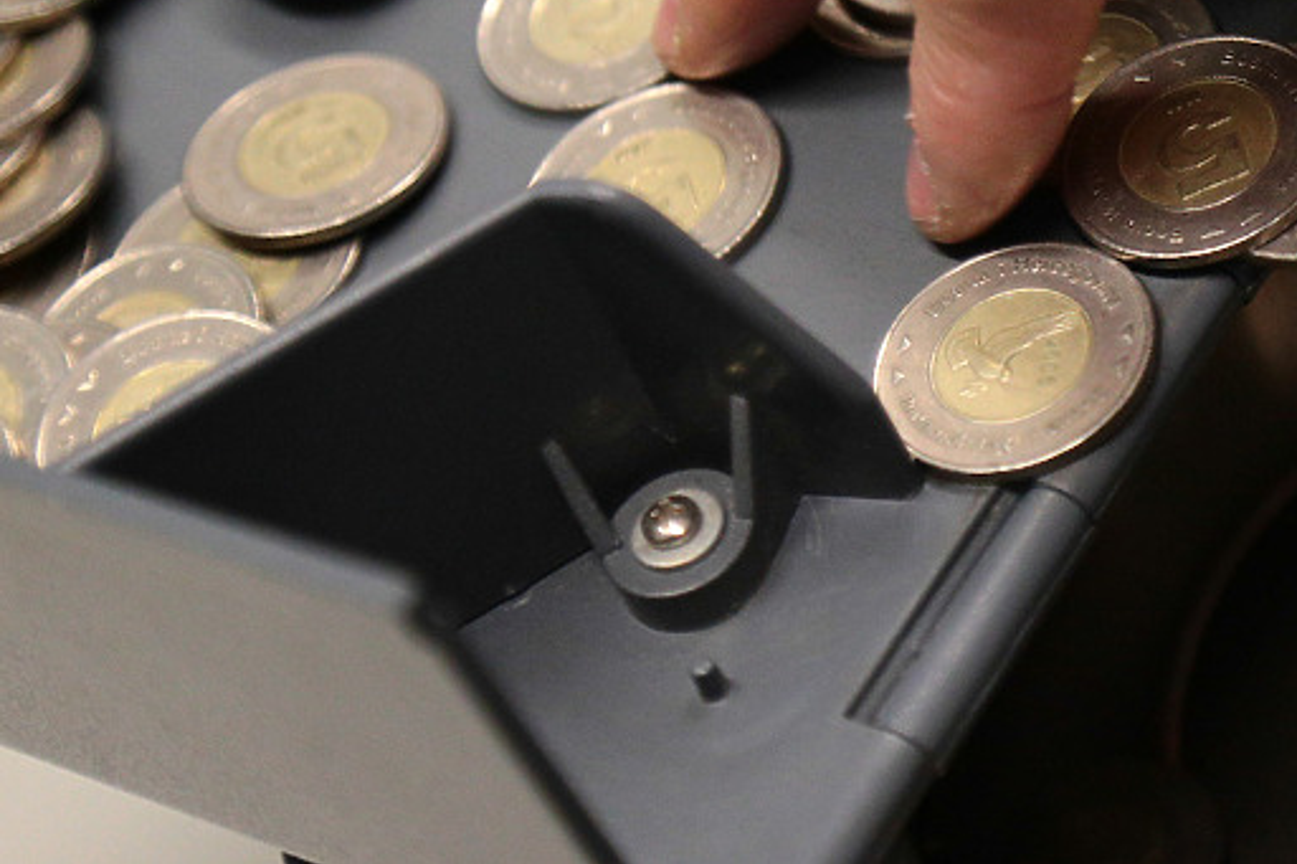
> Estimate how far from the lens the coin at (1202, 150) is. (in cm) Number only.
37.7
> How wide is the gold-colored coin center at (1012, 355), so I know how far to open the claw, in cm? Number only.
1.7
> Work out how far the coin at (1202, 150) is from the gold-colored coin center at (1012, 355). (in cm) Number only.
3.2
